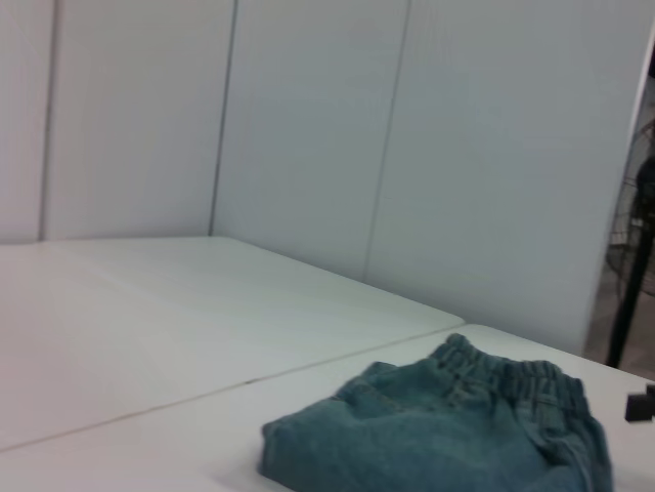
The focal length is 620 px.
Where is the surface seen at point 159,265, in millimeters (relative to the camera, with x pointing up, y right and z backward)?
(-27, -263, -1018)

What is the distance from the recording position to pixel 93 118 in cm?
109.9

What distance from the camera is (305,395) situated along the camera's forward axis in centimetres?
60.4

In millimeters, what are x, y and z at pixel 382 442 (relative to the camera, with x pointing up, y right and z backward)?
(-138, 44, -449)

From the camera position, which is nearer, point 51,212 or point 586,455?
point 586,455

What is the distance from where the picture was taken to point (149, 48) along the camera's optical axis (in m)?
1.15

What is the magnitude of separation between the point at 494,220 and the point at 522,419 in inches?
20.52

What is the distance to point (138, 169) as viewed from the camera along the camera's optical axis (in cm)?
119.6

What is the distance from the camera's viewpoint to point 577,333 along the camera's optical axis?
0.92 metres

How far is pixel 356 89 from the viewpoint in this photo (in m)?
1.13

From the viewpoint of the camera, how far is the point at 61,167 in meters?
1.08

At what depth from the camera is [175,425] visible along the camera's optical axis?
1.664 ft

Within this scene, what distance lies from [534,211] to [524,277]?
10.1cm

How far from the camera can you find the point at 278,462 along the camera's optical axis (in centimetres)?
45.5

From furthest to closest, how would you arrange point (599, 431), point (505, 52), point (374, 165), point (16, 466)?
1. point (374, 165)
2. point (505, 52)
3. point (599, 431)
4. point (16, 466)

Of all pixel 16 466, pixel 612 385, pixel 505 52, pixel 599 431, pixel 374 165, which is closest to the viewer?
pixel 16 466

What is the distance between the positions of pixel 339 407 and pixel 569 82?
64.9 cm

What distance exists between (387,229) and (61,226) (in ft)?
1.88

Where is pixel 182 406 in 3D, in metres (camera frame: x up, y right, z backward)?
(-0.136, -0.119, -0.542)

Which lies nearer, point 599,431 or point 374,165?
point 599,431

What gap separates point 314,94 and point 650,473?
855mm

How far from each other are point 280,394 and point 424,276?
52.5 centimetres
